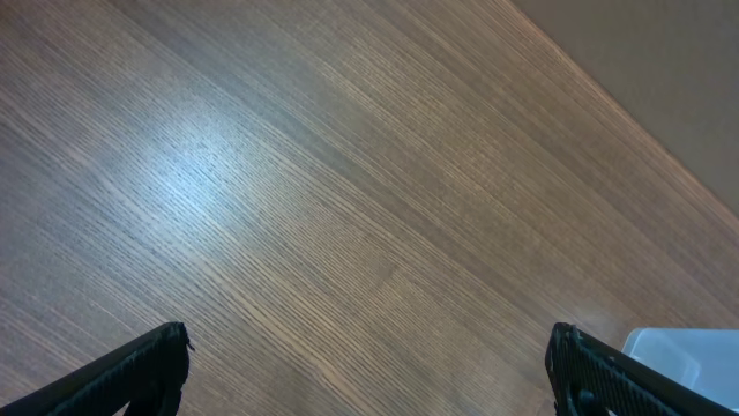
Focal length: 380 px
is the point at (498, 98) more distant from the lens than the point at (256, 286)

yes

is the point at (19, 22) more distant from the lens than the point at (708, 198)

no

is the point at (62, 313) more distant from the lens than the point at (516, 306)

no

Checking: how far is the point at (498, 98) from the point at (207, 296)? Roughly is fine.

around 29 centimetres

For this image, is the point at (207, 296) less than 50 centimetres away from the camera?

yes

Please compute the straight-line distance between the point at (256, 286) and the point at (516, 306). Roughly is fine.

around 21 centimetres

